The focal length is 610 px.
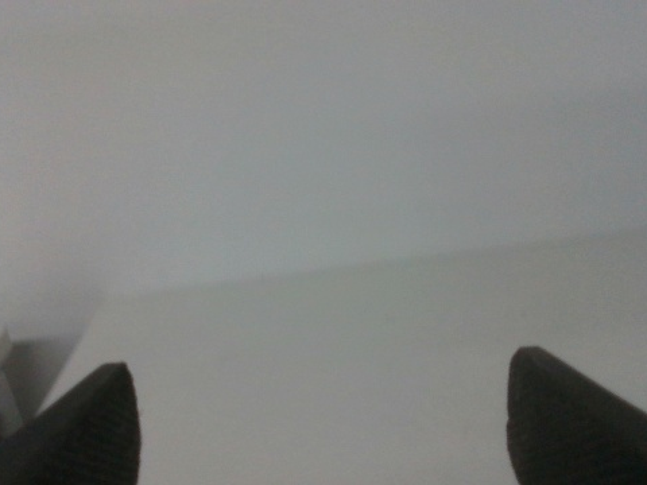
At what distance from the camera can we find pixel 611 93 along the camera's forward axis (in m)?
0.611

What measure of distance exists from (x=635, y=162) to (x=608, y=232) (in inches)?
3.09

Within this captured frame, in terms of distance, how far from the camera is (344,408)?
0.441 metres

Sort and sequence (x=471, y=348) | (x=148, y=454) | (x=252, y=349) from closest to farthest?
(x=148, y=454), (x=471, y=348), (x=252, y=349)

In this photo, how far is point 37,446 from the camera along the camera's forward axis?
0.274 ft

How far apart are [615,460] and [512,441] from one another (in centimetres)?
3.5

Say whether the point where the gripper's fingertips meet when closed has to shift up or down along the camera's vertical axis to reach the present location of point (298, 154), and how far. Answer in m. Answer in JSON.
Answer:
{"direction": "up", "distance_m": 0.119}

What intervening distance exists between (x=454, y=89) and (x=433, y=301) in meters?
0.210

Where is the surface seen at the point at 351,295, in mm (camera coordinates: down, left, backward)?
(53, -28, -607)

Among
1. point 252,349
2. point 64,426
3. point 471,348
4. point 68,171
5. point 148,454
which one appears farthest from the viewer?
point 68,171

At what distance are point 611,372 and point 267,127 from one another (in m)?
0.374

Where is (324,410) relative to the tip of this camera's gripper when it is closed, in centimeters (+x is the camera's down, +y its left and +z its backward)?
(9.3, 0.2, -32.4)

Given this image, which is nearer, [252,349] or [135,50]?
[252,349]

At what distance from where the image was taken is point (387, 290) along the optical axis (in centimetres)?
60.8

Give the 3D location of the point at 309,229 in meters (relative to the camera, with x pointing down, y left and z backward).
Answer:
(-0.014, 0.015, -0.648)

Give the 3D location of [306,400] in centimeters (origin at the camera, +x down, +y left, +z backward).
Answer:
(11.9, 1.3, -45.6)

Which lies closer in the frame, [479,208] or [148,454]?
[148,454]

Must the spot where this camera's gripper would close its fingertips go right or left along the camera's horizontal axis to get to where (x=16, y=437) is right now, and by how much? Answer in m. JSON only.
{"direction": "left", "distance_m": 0.046}

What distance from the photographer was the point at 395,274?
643 millimetres

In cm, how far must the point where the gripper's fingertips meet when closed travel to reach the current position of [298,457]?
30.2

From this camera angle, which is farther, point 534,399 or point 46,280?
point 46,280

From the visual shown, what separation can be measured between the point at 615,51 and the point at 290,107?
319 millimetres

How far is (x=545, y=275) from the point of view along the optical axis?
0.601 meters

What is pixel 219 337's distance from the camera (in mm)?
563

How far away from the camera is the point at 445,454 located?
0.385 m

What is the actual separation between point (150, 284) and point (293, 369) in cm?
24.2

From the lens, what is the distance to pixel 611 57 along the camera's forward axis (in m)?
0.600
